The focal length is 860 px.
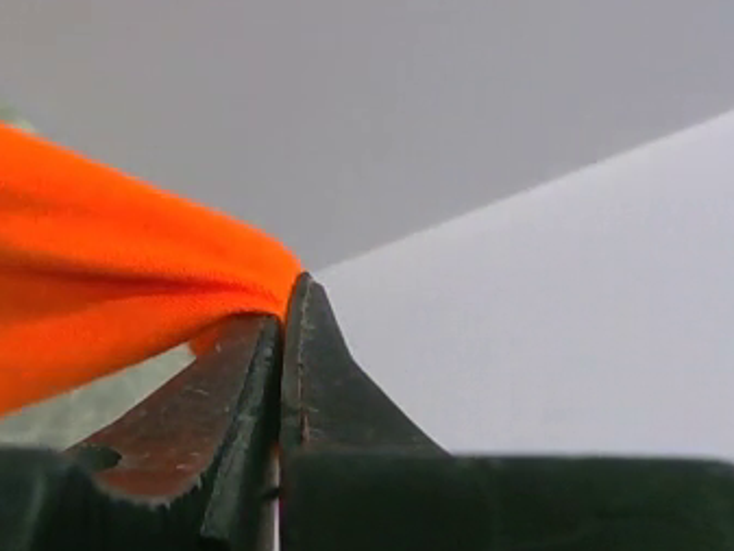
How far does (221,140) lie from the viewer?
0.651 meters

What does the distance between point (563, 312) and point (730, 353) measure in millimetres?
113

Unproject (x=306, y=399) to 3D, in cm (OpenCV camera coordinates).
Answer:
(-0.7, 1.3, 9.4)

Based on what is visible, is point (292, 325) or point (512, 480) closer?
point (512, 480)

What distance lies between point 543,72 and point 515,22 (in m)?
0.045

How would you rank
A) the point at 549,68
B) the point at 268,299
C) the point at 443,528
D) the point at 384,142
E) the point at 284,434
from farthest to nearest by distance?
1. the point at 384,142
2. the point at 549,68
3. the point at 268,299
4. the point at 284,434
5. the point at 443,528

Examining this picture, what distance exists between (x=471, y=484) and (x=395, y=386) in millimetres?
595

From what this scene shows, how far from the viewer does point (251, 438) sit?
0.087 m

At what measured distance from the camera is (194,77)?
59.9 centimetres

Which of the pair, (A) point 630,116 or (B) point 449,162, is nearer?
(A) point 630,116

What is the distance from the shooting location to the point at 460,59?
55.2 centimetres

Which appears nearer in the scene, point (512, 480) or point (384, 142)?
point (512, 480)

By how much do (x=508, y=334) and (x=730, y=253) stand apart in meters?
0.149

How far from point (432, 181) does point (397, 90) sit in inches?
3.76

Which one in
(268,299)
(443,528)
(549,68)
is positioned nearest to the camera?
(443,528)

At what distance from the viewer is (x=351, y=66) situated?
0.570 metres

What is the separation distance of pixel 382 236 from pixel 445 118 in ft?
0.493

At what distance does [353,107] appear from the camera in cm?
60.1

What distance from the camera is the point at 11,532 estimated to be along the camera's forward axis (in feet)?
0.106

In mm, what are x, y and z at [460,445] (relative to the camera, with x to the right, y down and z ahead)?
(58, 106, 560)

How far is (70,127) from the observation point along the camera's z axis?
66.4cm

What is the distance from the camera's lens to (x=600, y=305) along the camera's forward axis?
21.41 inches

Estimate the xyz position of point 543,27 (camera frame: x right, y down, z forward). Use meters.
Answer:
(0.108, -0.153, 0.522)
